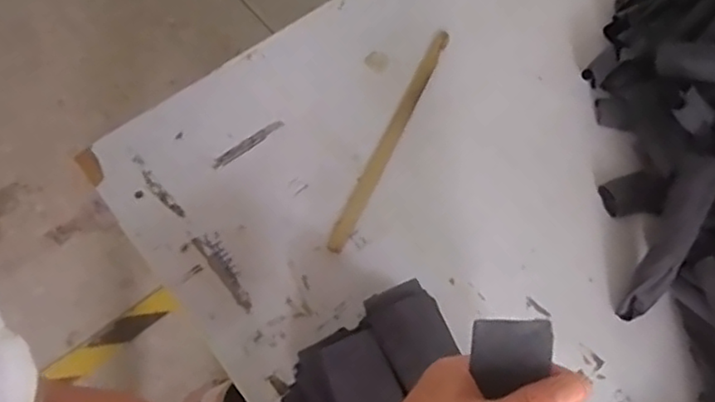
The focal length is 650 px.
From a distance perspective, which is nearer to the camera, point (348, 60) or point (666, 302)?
point (666, 302)

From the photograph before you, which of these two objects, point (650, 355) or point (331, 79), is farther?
point (331, 79)

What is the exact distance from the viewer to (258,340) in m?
0.55

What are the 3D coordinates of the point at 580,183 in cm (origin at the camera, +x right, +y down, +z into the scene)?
(21.5, -1.7, 62.3)

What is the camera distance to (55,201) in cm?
143.8

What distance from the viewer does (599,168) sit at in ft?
2.07

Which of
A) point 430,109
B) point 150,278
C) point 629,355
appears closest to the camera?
point 629,355

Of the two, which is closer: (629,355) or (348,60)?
(629,355)

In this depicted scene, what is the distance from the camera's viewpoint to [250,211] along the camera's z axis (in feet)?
1.97

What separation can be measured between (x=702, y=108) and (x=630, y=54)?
4.72 inches

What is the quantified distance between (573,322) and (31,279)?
114.2 centimetres

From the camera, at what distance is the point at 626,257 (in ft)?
1.95

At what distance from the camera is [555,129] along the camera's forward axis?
64.8cm

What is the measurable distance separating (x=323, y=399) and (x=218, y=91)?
323mm

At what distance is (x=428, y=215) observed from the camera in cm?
60.1

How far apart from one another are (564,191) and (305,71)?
28.2cm

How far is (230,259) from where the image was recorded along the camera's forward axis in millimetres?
579

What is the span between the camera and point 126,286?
1365 mm

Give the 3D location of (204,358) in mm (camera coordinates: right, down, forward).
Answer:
(-302, 311, 1275)

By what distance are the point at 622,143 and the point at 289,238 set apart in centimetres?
34.1

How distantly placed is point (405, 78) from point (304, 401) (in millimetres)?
337

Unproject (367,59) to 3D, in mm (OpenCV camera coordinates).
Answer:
(11, -147, 670)

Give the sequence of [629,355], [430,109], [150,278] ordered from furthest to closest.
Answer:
[150,278] → [430,109] → [629,355]
